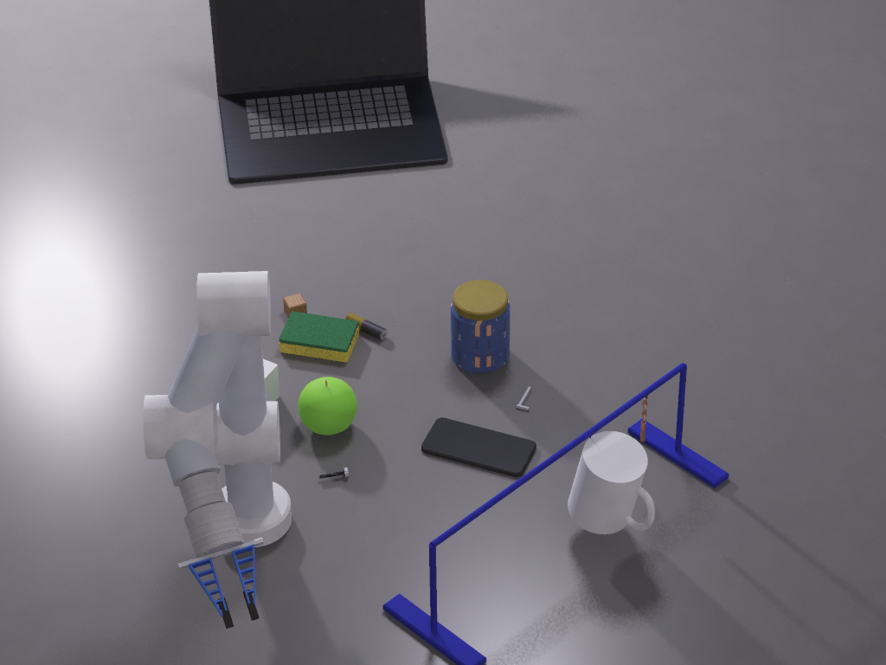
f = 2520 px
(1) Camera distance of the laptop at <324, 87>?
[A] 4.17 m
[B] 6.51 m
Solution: [A]
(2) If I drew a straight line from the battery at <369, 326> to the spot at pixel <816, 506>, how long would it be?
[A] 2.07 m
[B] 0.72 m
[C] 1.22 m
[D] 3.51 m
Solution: [B]
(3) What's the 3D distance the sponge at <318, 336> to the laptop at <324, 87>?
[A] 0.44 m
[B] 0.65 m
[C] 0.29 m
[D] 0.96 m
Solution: [B]
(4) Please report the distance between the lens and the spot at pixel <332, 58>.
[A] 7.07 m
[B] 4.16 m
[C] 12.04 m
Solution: [B]
